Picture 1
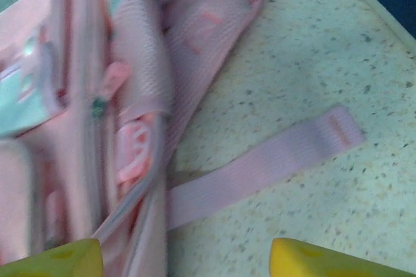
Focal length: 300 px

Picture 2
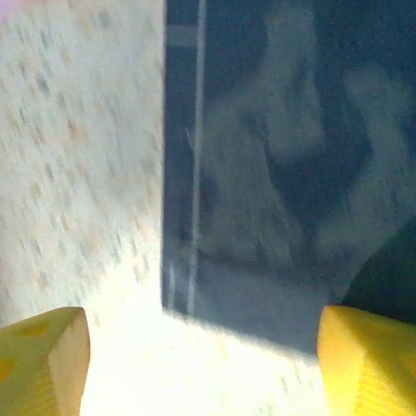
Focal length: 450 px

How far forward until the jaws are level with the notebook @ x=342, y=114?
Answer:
Close to 0.011 metres.
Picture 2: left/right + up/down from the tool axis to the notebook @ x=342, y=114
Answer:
About 0.026 metres right and 0.044 metres up.
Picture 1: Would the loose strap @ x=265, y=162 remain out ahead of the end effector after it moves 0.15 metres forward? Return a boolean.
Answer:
false
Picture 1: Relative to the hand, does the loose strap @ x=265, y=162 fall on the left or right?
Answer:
Pretty sure it's right.
